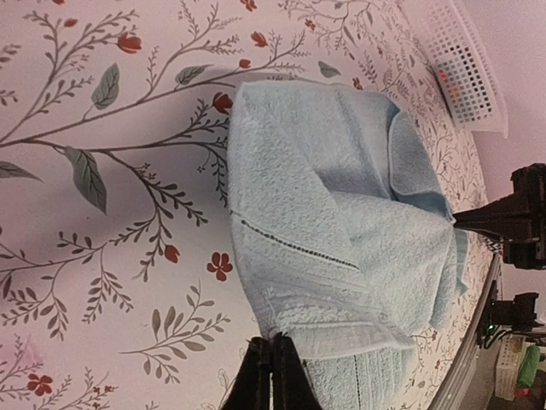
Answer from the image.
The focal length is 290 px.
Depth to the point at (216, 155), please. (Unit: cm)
About 17.8 centimeters
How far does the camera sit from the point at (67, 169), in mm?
About 124 millimeters
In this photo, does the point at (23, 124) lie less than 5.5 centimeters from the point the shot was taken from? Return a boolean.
False
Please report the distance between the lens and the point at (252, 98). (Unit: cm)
About 18.7 centimeters
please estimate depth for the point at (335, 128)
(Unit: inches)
About 9.8 inches
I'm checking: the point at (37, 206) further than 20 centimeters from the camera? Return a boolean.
False
